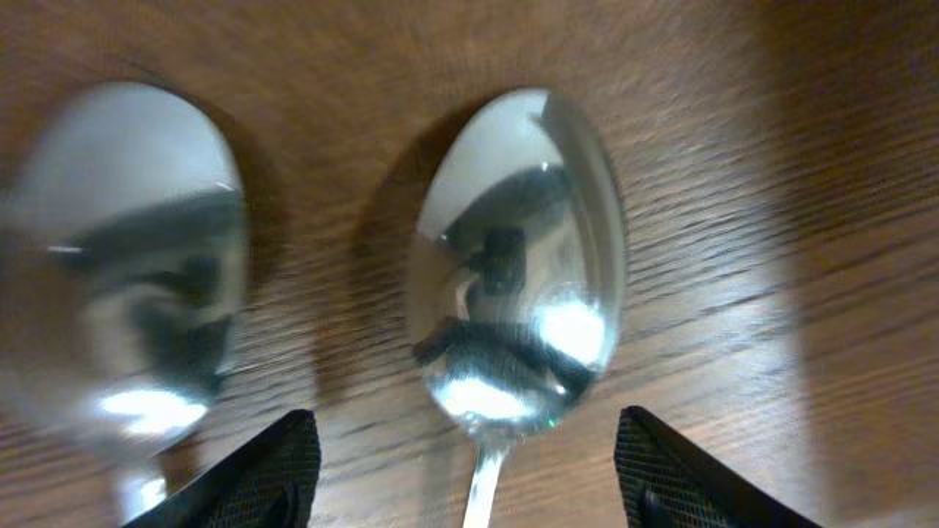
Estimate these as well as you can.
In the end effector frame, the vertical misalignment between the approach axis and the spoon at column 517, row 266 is 32 millimetres up.
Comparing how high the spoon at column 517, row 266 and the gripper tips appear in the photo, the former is higher.
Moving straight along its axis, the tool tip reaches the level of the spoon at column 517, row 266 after 10 millimetres.
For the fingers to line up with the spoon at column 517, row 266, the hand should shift 10 millimetres to the right.
